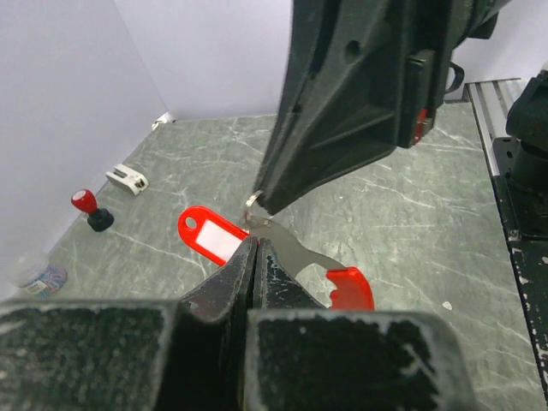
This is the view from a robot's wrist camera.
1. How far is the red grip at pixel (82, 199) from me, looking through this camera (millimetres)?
Approximately 561 mm.
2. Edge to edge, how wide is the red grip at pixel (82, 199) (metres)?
About 0.034 m.
